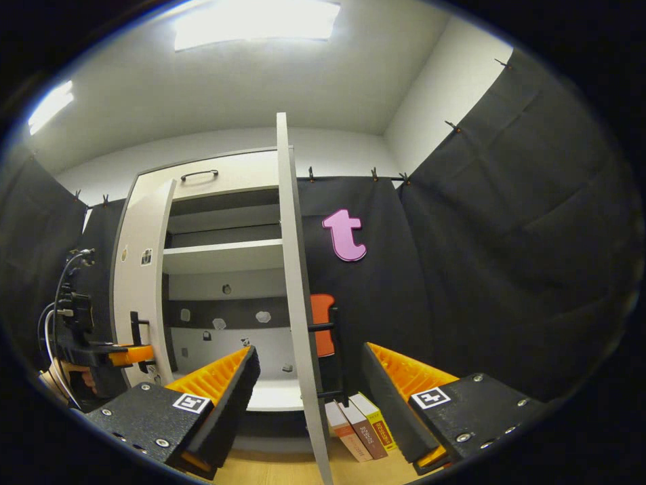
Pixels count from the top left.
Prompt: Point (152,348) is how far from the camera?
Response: 244mm.

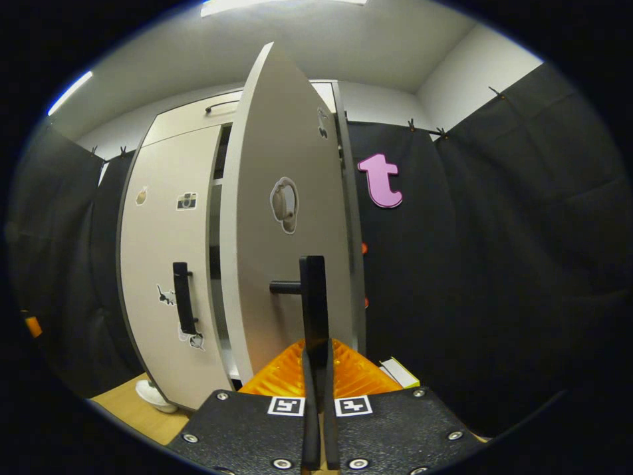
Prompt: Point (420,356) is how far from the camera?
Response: 613mm.

